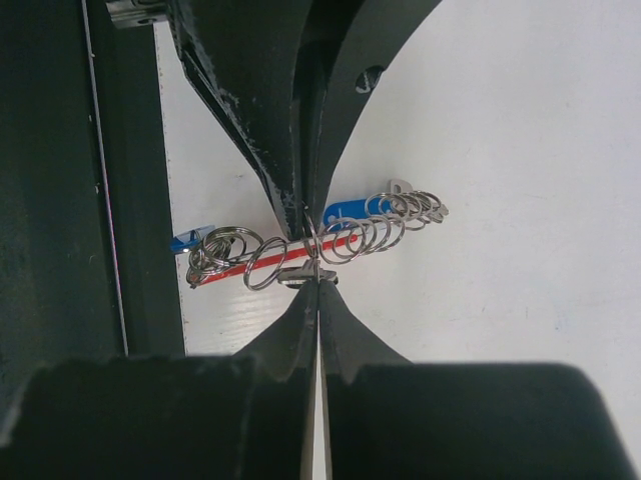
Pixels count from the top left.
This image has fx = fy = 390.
How far from the camera would you say pixel column 245, row 93 is?
A) 8.6 cm
B) 1.9 cm
C) 4.0 cm
-> A
Tell me the distance from the viewpoint to pixel column 307, row 188.
A) 13.6 cm
B) 23.2 cm
-> A
How much distance separates the camera from pixel column 175, row 165?
A) 9.3 cm
B) 23.9 cm
C) 5.8 cm
D) 14.9 cm
-> B
How far into the scene is pixel column 107, row 291, counting from the camera?
A) 11.4 cm
B) 23.5 cm
-> B
Figure out whether pixel column 224, row 179 or pixel column 608, row 349 is nearer the camera.
A) pixel column 224, row 179
B) pixel column 608, row 349
-> A
Estimate the camera's range to pixel column 117, row 30.
A) 11.3 cm
B) 8.0 cm
C) 22.2 cm
D) 15.8 cm
-> C
Kindly provide the distance between pixel column 107, row 291 and pixel column 245, row 93.
A) 13.3 cm
B) 29.0 cm
C) 9.0 cm
D) 19.7 cm
-> D
